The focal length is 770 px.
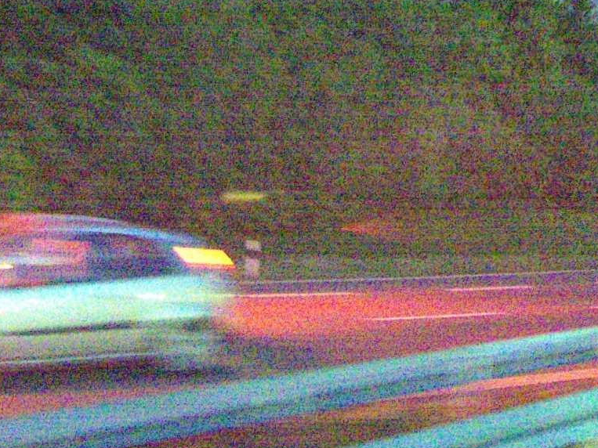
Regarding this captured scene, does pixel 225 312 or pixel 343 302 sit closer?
pixel 225 312

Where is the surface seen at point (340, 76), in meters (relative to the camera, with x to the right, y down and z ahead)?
(1.46, -5.40, 30.50)

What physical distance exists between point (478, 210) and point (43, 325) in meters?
30.9

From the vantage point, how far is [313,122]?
92.8 ft

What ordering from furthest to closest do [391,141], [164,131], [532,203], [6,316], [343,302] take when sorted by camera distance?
[532,203], [391,141], [164,131], [343,302], [6,316]

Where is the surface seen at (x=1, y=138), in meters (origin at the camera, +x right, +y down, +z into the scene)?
(-8.99, -2.54, 22.28)

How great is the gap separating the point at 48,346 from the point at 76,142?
1955cm

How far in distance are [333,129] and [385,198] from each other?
4158 mm

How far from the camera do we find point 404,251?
98.4ft

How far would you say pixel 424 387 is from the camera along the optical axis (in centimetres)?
679

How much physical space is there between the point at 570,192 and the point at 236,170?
19917mm

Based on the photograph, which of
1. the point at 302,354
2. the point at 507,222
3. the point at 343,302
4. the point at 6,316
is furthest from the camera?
the point at 507,222

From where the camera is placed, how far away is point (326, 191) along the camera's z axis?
2953 centimetres

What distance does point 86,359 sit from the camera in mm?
6873

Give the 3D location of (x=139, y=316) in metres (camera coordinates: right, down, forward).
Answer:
(-1.48, 0.84, 7.04)

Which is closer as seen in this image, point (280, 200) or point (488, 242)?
point (280, 200)

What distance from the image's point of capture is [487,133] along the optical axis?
35553 mm

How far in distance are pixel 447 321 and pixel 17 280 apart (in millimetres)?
8286

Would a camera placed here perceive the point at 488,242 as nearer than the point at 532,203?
Yes

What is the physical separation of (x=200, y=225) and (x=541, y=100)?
2368 cm

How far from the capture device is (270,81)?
90.9 feet

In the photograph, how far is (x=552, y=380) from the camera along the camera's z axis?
8.92 metres

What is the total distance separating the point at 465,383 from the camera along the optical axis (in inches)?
277
